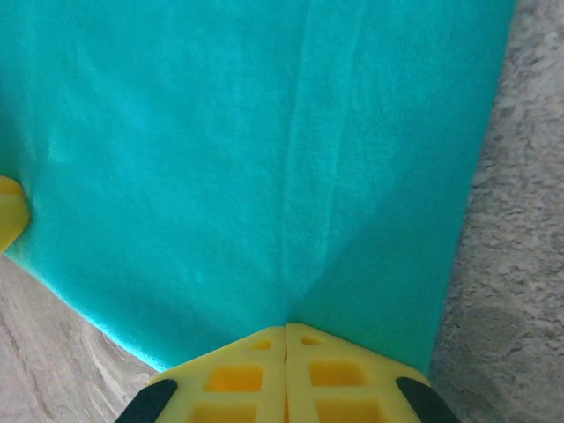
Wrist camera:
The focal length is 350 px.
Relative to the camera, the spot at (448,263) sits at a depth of 75 mm.
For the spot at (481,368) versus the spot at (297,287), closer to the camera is the spot at (481,368).
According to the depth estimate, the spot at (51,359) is 200 mm from the camera.
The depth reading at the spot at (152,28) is 110 mm.
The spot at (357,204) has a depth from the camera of 83 mm.
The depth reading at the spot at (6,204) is 163 mm.
